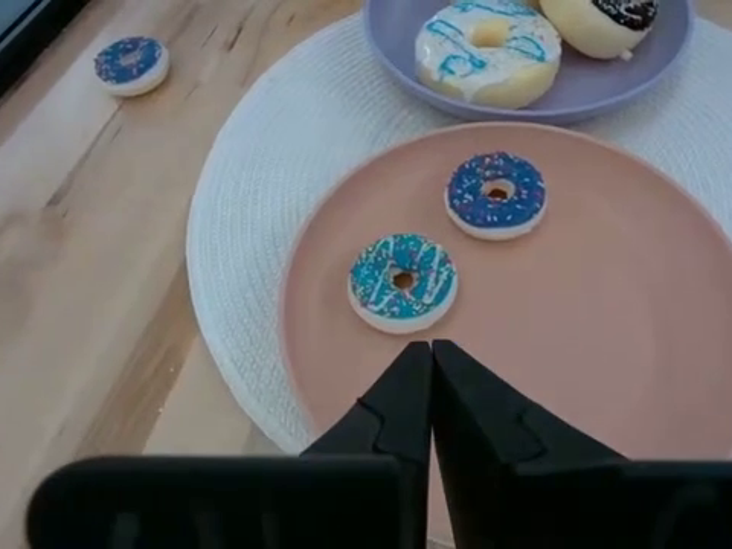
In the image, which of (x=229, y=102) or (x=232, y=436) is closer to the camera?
(x=232, y=436)

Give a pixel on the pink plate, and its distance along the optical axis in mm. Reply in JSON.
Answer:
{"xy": [659, 336], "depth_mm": 204}

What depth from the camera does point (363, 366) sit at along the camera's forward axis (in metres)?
0.209

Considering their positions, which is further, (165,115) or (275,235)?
(165,115)

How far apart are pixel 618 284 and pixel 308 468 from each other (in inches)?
8.70

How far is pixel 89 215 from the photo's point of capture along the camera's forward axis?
28.9 centimetres

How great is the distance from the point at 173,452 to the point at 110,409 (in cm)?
3.9

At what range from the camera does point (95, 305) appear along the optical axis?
256 mm

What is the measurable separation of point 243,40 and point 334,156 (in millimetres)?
144

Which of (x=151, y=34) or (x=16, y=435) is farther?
(x=151, y=34)

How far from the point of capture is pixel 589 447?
60 mm

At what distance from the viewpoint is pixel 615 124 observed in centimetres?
27.7

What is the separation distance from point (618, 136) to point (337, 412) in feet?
0.713

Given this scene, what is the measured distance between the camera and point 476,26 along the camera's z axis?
0.287 meters

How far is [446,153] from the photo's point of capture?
0.254 metres

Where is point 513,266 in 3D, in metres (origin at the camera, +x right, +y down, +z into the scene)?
(0.070, -0.004, 0.231)

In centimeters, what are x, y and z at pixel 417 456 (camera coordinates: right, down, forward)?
(0.6, 2.2, 6.0)

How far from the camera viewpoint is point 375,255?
226 millimetres
